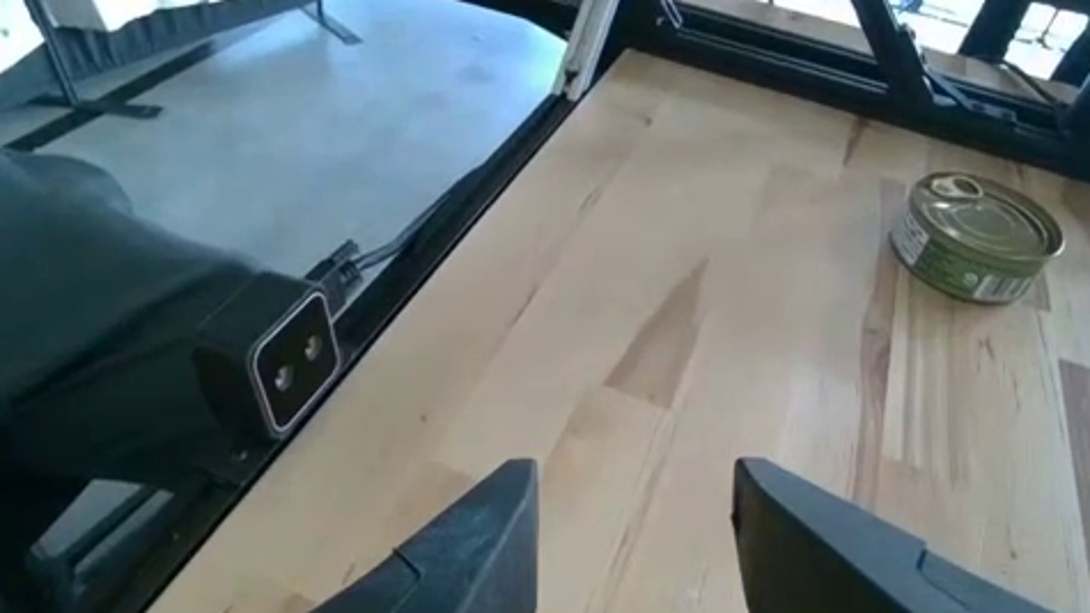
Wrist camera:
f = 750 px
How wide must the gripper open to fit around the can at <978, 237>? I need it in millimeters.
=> 76
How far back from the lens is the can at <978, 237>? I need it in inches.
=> 15.9
